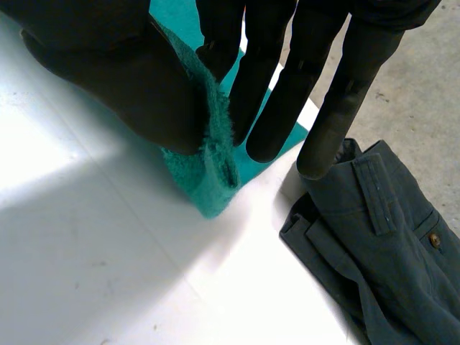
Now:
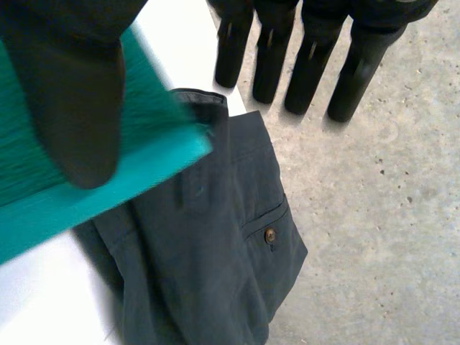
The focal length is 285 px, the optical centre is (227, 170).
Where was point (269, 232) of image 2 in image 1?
[433, 237]
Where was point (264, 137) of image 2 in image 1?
[396, 160]
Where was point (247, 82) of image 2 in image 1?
hidden
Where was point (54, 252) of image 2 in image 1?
[300, 275]
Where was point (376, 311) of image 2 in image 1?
out of view
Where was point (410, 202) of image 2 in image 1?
out of view
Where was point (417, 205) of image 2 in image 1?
out of view
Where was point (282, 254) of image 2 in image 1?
[452, 255]
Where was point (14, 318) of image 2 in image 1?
[302, 317]
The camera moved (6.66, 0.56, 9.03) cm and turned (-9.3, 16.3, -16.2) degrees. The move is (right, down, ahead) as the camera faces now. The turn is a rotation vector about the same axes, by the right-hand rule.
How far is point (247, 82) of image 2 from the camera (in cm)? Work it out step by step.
In image 1: hidden, so can't triangulate
Depth ~ 54.5 cm
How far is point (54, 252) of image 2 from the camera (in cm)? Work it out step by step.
In image 1: (300, 275)
Lens distortion: small
With the camera's turn undone = (300, 275) rotated by (9.3, -16.3, 16.2) degrees = (193, 228)
Disparity in x = 193 - 54 = 139 px
Pixels from centre = 193 - 227 = -34 px
Depth = (focal length * move right - pixels from centre * move ahead) / disparity = (285 * 6.66 - (-34) * 9.03) / 139 = (1898.1 - (-307.02)) / 139 = 2205.12 / 139 = 15.9 cm
